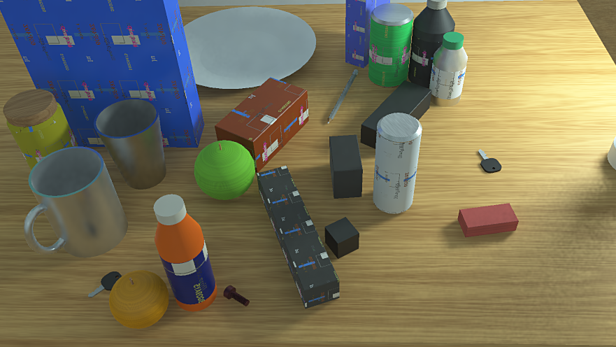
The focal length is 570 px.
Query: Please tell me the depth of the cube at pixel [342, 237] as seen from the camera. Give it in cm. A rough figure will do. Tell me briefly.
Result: Somewhere near 70 centimetres.
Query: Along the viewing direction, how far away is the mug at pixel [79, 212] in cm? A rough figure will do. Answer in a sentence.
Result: That's 67 centimetres.
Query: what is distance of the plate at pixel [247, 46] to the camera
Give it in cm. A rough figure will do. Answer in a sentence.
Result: I'd estimate 105 centimetres.
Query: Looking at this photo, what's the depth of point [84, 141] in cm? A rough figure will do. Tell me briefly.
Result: Somewhere near 87 centimetres.
